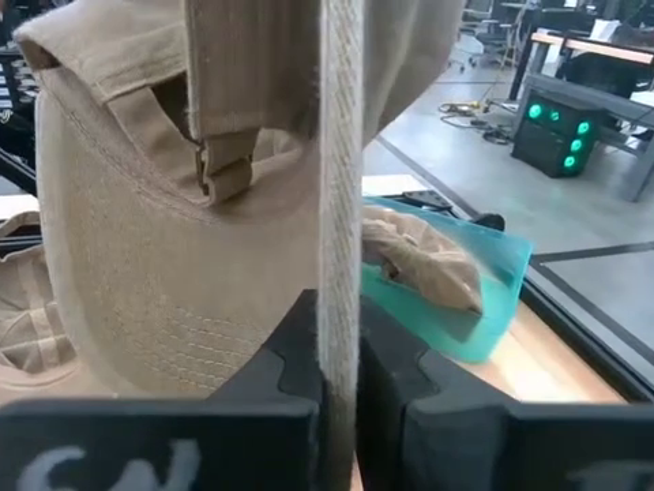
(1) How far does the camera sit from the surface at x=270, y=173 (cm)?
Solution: 15.6 centimetres
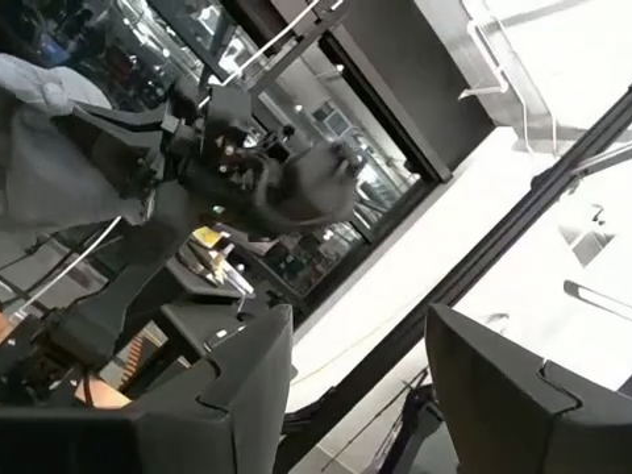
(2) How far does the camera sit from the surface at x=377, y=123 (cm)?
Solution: 368.0 centimetres
